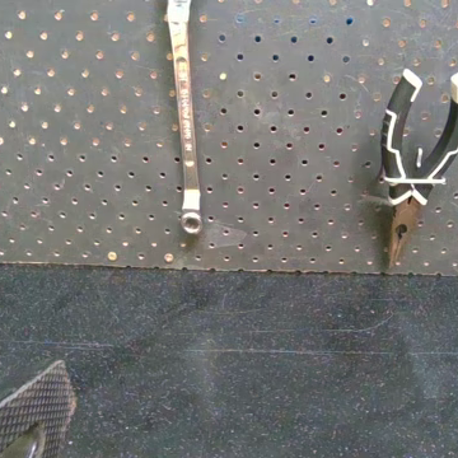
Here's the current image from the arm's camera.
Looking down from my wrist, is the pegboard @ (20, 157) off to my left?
Yes
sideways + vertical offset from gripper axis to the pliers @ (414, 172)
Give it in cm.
To center the pliers @ (414, 172) on the tool axis, the gripper moves 10.1 cm right and 2.5 cm down.
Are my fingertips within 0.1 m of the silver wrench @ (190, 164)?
No
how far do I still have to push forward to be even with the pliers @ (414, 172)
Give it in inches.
9.1 in in the pointing direction.
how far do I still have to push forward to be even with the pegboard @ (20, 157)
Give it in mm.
That'd be 246 mm.
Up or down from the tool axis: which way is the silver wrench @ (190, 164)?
It's down.
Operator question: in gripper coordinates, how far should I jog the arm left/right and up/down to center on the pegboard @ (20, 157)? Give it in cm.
Move the gripper 21.4 cm left and 2.3 cm down.
